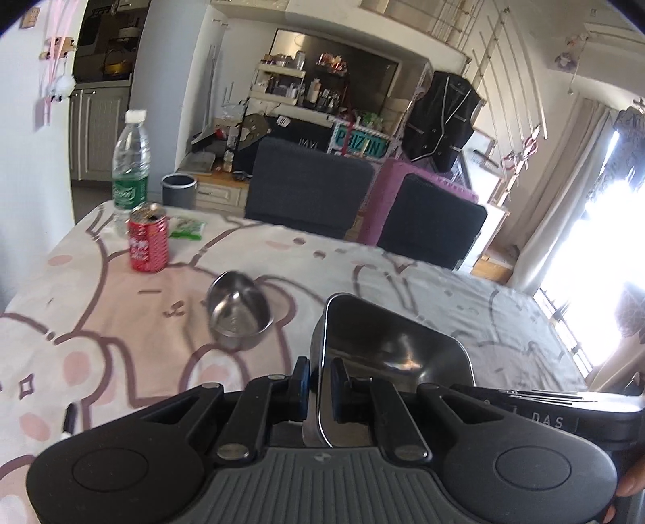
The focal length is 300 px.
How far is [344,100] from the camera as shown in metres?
1.842

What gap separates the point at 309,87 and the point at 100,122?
1586 millimetres

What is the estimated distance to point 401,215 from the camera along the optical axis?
1.103 m

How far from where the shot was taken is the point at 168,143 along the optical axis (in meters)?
1.704

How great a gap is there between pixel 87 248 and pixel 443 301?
2.293ft

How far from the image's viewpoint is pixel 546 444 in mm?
49

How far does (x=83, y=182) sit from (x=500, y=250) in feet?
13.038

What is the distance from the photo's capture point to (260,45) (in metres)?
1.679

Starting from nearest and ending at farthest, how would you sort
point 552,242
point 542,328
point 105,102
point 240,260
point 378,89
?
point 240,260 → point 542,328 → point 105,102 → point 378,89 → point 552,242

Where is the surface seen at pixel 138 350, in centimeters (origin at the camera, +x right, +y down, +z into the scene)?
(-22.2, 6.8, 31.2)

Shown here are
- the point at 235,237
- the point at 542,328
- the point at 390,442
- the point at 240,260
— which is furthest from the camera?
the point at 542,328

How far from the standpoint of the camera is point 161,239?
15.37 inches

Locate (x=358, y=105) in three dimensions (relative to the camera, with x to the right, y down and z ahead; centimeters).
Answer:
(28.8, -147.8, 201.5)

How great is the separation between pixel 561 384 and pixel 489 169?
1.976 metres

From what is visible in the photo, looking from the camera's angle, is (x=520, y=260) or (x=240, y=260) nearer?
(x=240, y=260)

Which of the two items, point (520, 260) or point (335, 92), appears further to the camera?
point (520, 260)

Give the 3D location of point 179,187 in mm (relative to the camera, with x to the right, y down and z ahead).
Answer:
(-915, -686, 1696)

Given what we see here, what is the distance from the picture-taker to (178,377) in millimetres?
307

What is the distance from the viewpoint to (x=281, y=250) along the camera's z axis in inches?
22.02

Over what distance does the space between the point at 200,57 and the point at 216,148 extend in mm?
760

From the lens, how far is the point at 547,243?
7.393ft

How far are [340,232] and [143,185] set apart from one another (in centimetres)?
75.4

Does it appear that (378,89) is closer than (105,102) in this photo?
No
